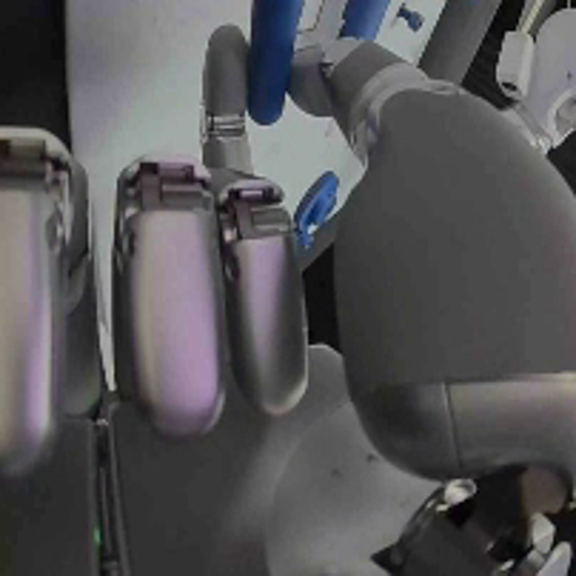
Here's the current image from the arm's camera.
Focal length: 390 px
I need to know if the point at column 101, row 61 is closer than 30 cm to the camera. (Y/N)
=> Y
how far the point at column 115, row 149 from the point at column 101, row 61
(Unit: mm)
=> 39 mm
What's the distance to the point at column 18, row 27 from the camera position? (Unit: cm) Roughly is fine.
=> 10 cm
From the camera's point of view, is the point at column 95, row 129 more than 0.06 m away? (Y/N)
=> Y
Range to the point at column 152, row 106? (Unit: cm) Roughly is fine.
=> 16 cm
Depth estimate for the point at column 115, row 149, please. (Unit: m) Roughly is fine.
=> 0.16 m
